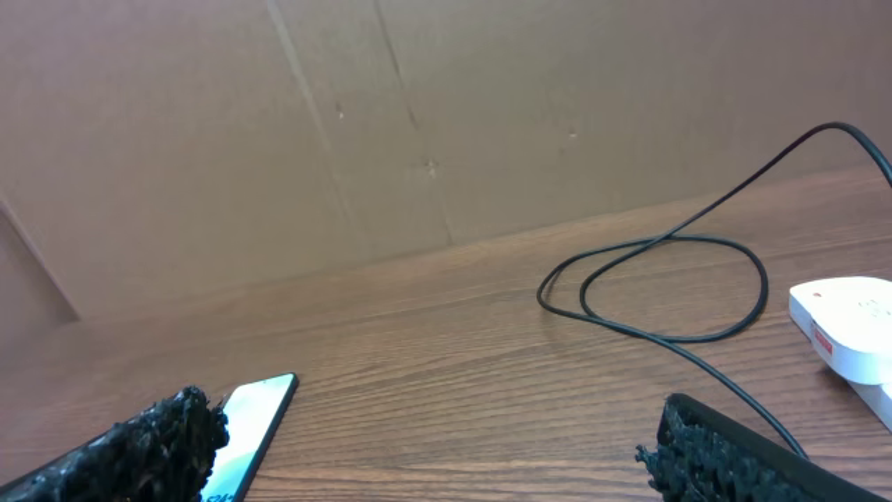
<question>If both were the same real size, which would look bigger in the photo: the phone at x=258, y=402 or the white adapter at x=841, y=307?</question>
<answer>The white adapter.</answer>
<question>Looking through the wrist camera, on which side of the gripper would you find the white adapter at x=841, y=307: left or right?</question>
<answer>Right.</answer>
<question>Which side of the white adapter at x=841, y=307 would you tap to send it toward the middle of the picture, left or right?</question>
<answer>Right.</answer>
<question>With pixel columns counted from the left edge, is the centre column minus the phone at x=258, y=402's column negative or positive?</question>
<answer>Positive.</answer>
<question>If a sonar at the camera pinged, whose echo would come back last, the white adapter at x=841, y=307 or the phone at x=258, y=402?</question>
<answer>The phone.</answer>
